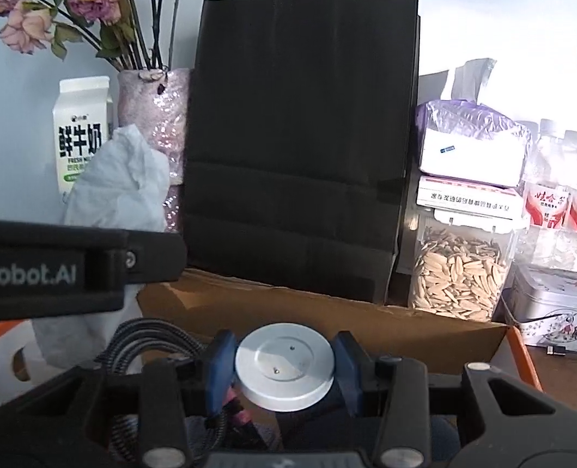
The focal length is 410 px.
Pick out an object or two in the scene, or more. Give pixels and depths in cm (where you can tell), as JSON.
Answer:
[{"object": "coiled grey cable", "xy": [153, 345]}, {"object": "flat white round disc", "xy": [284, 367], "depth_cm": 13.0}]

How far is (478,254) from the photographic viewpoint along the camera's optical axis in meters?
0.371

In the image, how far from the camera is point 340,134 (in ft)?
1.304

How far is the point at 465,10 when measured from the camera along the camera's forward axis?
1.321ft

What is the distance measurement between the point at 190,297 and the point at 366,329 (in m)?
0.145

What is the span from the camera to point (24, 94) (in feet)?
2.307

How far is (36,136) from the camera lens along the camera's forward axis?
0.717 m

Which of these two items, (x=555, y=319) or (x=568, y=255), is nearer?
(x=555, y=319)

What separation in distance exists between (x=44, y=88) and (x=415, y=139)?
71.6 cm

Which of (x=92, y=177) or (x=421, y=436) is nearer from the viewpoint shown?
(x=421, y=436)

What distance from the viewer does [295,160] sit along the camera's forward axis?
0.424m

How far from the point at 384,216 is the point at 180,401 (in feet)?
1.145

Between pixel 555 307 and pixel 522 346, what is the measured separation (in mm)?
160

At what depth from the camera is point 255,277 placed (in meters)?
0.473

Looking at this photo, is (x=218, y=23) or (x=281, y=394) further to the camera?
(x=218, y=23)

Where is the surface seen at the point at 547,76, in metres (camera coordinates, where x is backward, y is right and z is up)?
(-0.390, 0.313, 0.193)

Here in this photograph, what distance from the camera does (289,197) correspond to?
43.7 cm

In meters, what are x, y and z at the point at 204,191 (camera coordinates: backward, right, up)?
(-0.475, -0.100, 0.051)
